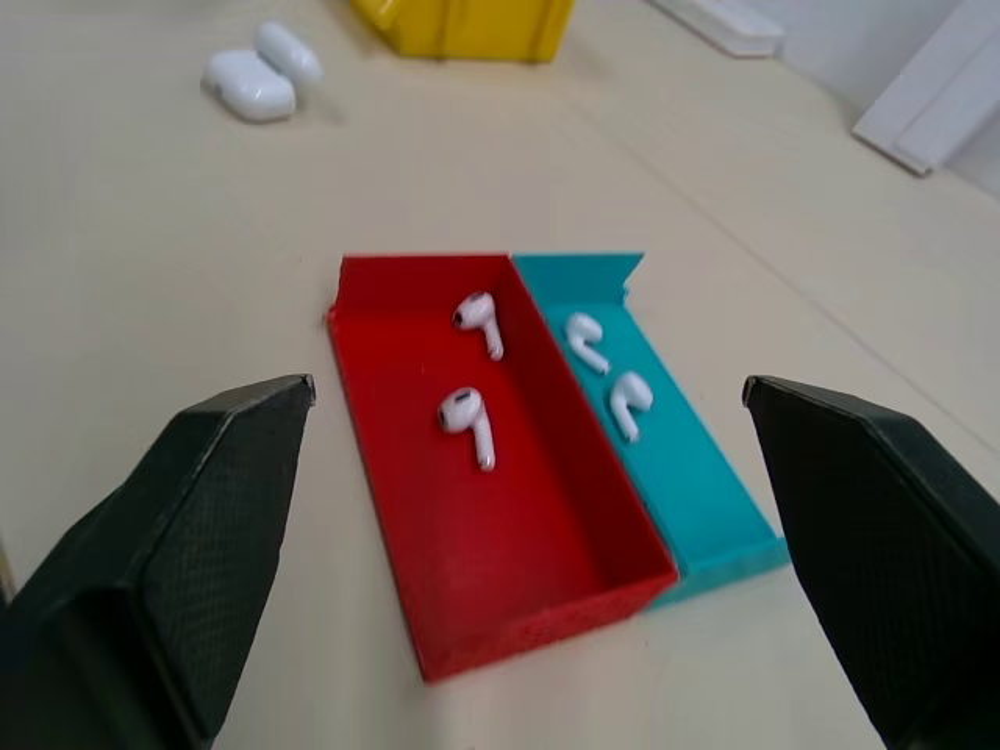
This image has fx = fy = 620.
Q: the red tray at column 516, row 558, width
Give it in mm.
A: 83 millimeters wide.
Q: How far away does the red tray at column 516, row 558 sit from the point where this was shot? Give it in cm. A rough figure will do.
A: About 21 centimeters.
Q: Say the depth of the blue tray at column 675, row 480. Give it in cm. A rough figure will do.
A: That's 25 centimeters.
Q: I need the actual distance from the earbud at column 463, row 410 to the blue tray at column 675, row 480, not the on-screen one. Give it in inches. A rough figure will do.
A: 4 inches or so.
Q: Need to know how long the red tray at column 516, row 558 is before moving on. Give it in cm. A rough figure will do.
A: I make the red tray at column 516, row 558 about 15 centimeters.
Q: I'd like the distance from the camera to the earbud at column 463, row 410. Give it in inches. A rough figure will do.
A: Roughly 9 inches from the viewpoint.
